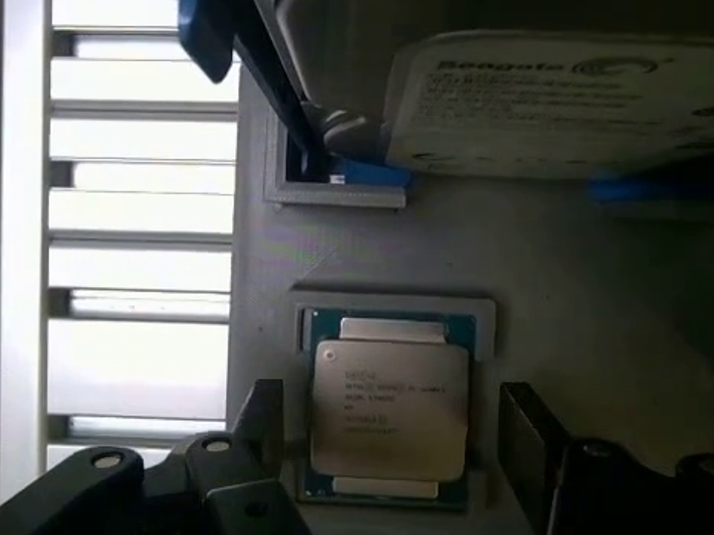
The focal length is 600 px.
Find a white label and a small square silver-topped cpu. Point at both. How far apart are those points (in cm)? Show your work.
White label: at (486, 104), depth ≈ 7.8 cm
Small square silver-topped cpu: at (389, 399), depth ≈ 16.2 cm
Difference in the image plane ≈ 6.3 cm
Depth difference = 16.2 − 7.8 = 8.4 cm
Total distance = √(difference in the image plane² + depth difference²) = √(6.3² + 8.4²) = 10.5 cm
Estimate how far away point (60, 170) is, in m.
0.188
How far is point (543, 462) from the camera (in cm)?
11.0
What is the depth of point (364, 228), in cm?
17.4
